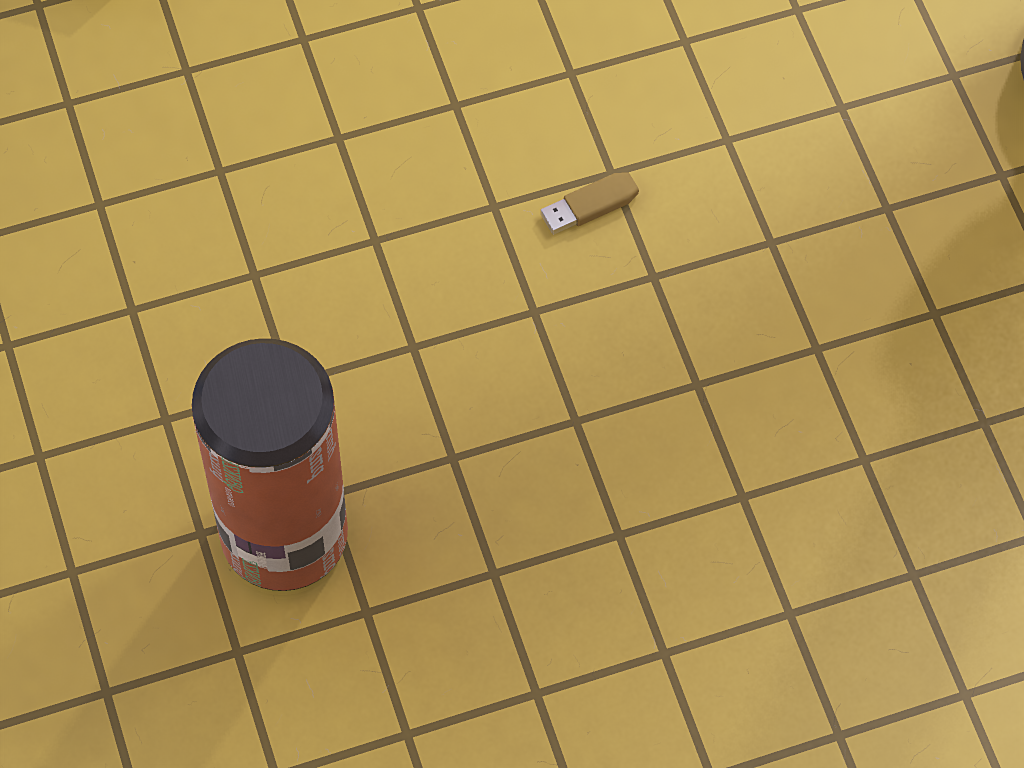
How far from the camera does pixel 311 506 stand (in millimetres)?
1036

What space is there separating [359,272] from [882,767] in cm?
31.1

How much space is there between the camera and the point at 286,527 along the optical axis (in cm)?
104.2

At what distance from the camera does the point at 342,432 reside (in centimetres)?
113.7

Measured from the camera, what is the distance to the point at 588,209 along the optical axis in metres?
1.177

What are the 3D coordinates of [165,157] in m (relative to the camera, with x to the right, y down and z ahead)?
(-0.155, -0.101, 1.195)

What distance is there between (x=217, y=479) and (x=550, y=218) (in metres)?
0.232

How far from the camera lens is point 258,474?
3.263 ft

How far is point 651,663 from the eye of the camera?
109.4 cm

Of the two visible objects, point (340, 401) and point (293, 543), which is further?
point (340, 401)

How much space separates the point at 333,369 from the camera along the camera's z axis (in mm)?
1150

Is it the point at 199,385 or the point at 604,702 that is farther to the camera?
the point at 604,702

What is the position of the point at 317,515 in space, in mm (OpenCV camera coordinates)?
(-76, 51, 1047)

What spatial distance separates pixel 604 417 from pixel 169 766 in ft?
0.772

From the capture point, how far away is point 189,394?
3.754ft

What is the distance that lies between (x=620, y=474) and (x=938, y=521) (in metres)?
0.135

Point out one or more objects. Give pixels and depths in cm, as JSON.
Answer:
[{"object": "plug", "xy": [590, 202], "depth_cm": 117.8}]

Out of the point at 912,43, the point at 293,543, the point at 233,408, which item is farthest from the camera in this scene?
the point at 912,43
